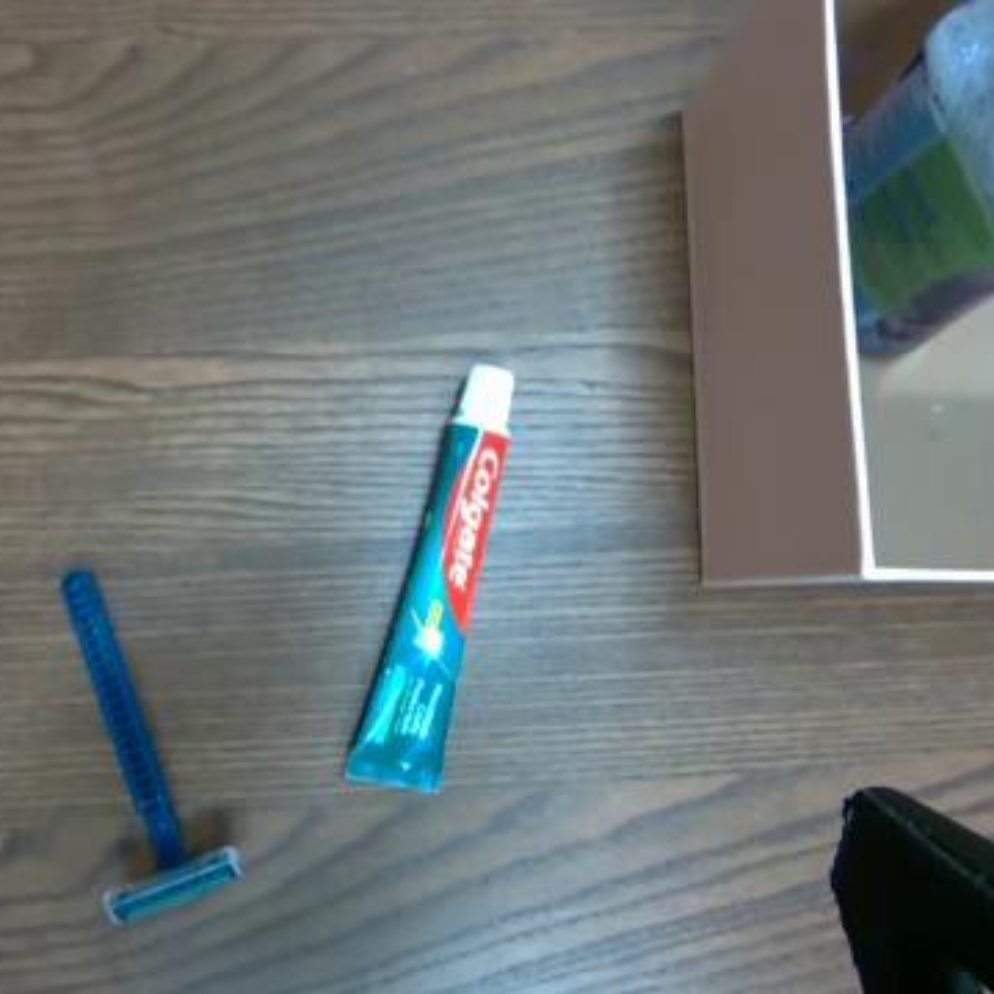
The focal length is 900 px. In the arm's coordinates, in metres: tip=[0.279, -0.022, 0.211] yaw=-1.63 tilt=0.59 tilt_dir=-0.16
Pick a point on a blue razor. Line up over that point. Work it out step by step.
Blue razor: at (189, 879)
Spot straight below the gripper: (355, 680)
Gap right in the picture ≈ -0.051 m
Gap up in the picture ≈ -0.062 m
Picture right, in the arm's axes = (cos(yaw), sin(yaw)) = (cos(-1.63), sin(-1.63)) = (-0.059, -0.998)
Picture up, in the arm's axes = (-sin(yaw), cos(yaw)) = (0.998, -0.059)
Move = gap right * picture right + gap up * picture up = -0.051 * (-0.059, -0.998) + (-0.062) * (0.998, -0.059) = (-0.059, 0.055) m
Target = tip + move = (0.279, -0.022) + (-0.059, 0.055) = (0.220, 0.033) m
Distance to move = sqrt((-0.059)^2 + 0.055^2) = 0.081 m
Lined up already (within 0.02 m)? 0.081 >= 0.02, so no
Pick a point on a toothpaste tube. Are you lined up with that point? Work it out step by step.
Toothpaste tube: at (396, 749)
Spot straight below the gripper: (355, 680)
Gap right in the picture ≈ 0.014 m
Gap up in the picture ≈ -0.022 m
Picture right, in the arm's axes = (cos(yaw), sin(yaw)) = (cos(-1.63), sin(-1.63)) = (-0.059, -0.998)
Picture up, in the arm's axes = (-sin(yaw), cos(yaw)) = (0.998, -0.059)
Move = gap right * picture right + gap up * picture up = 0.014 * (-0.059, -0.998) + (-0.022) * (0.998, -0.059) = (-0.023, -0.013) m
Target = tip + move = (0.279, -0.022) + (-0.023, -0.013) = (0.256, -0.035) m
Distance to move = sqrt((-0.023)^2 + (-0.013)^2) = 0.026 m
Lined up (within 0.02 m)? 0.026 >= 0.02, so no
